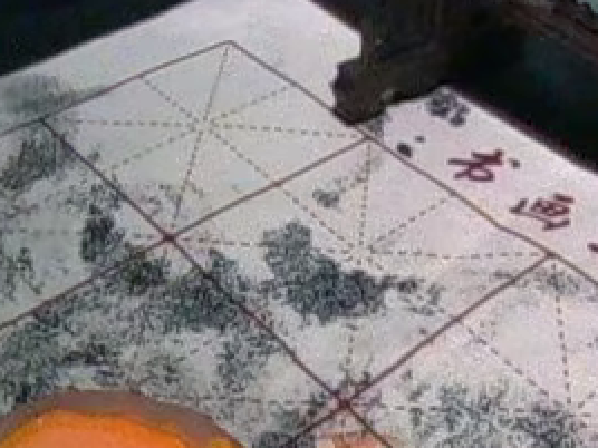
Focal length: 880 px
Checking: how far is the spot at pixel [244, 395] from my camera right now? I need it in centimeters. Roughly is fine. Looks like 28 centimeters.
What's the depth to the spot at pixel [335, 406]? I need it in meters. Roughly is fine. Close to 0.27 meters.
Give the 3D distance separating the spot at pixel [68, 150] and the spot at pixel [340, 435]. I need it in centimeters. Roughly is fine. Somewhere around 18 centimeters.
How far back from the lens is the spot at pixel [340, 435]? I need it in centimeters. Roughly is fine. Close to 26 centimeters.
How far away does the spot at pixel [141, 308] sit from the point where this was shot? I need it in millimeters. I'd say 306 millimeters.
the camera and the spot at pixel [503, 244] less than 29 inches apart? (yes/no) Yes.
